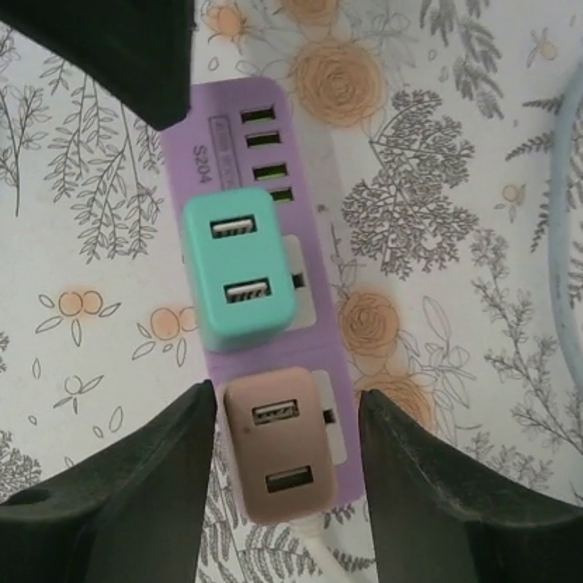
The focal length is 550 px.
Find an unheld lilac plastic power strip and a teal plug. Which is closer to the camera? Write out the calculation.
Unheld lilac plastic power strip: pixel (210, 159), depth ≈ 19.8 cm
Teal plug: pixel (238, 264), depth ≈ 14.9 cm
Compare the depths: 14.9 < 19.8
Answer: teal plug
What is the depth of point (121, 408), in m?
0.214
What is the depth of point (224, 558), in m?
0.214
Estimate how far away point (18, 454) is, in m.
0.207
